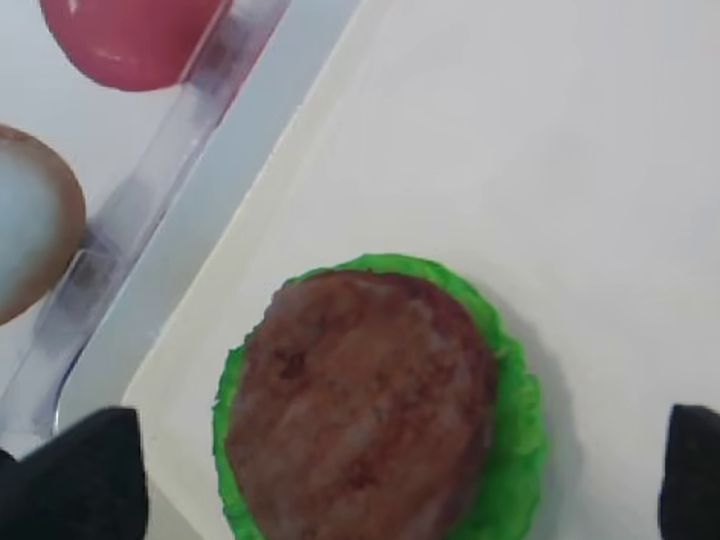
Prompt: Should the TCP slide left or right to align with the patty?
Response: Left

Prompt: In the direction the fingers point, how far is the patty ahead of the jaws in centimetres?
Response: 7.5 cm

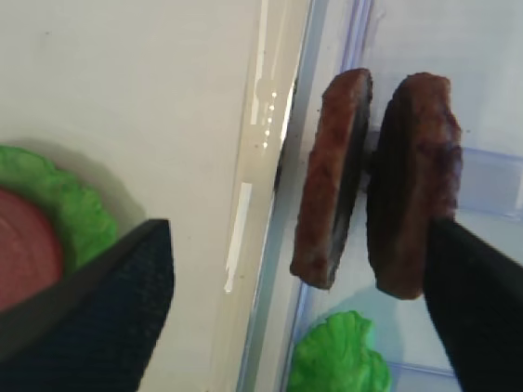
Prompt: Should the TCP slide left or right to align with the tomato slice?
Response: Left

Prompt: In the direction the fingers point, how far is the tomato slice ahead of the jaws in centimetres?
Response: 8.1 cm

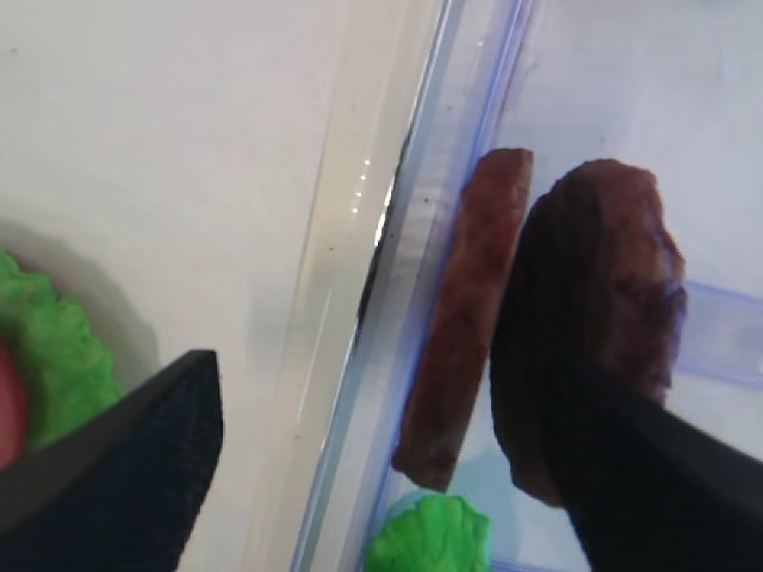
Prompt: Should the TCP slide left or right to align with the tomato slice?
Response: Left

Prompt: In the direction the fingers point, how far is the tomato slice ahead of the jaws in centimetres?
Response: 5.0 cm

